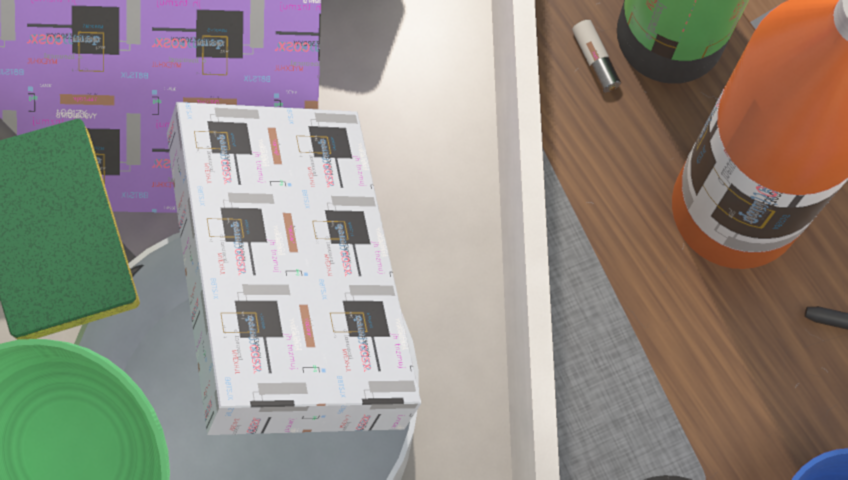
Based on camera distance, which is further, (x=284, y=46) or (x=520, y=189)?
(x=284, y=46)

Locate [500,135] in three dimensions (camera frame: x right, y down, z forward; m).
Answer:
(0.050, -0.068, 1.007)

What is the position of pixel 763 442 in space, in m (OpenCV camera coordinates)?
(0.217, 0.130, 0.984)

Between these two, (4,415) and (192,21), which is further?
(192,21)

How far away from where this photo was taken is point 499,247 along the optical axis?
101.6 cm

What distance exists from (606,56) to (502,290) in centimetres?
17.8

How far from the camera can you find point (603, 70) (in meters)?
1.041

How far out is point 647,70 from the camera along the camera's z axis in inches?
41.17

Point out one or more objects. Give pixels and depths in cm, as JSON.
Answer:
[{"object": "box", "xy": [288, 272], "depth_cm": 83.3}, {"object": "battery", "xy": [596, 56], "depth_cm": 104.4}]

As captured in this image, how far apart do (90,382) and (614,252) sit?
0.364m

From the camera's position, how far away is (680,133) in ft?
3.425

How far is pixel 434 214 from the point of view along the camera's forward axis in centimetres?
102.2

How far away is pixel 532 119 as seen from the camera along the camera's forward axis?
2.833ft

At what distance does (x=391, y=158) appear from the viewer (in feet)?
3.388

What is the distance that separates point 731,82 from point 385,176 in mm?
270

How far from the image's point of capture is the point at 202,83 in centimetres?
94.2

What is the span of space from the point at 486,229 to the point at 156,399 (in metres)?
0.241

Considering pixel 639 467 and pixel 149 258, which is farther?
pixel 639 467
